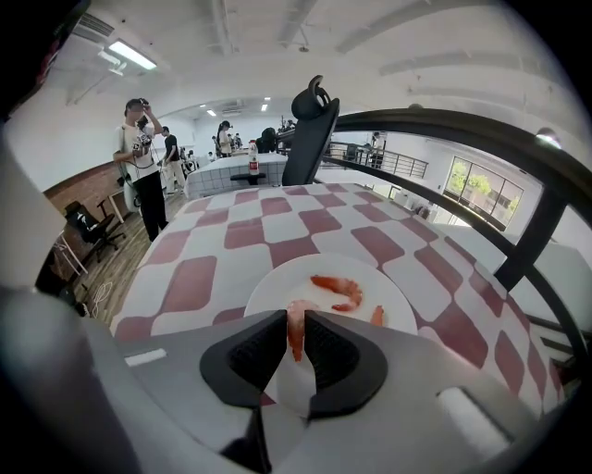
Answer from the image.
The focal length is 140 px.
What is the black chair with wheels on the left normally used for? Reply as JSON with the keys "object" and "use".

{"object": "chair", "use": "sitting on"}

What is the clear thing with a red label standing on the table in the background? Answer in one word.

Bottle

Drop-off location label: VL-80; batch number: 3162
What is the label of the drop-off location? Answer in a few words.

The label is VL-80.

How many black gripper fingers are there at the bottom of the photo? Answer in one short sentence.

There are two black gripper fingers.

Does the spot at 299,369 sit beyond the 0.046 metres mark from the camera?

Yes

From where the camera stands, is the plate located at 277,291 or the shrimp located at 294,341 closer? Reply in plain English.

It looks like the shrimp is nearer.

